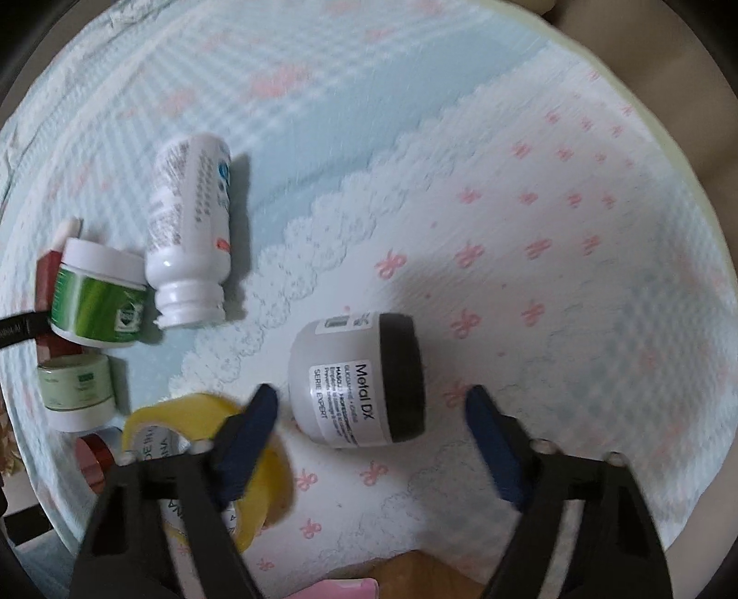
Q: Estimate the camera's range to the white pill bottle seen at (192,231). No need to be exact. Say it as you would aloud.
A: One hundred sixteen millimetres.
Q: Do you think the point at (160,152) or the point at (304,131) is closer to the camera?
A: The point at (160,152).
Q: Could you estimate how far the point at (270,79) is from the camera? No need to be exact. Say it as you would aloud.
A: One hundred fifty-two millimetres.
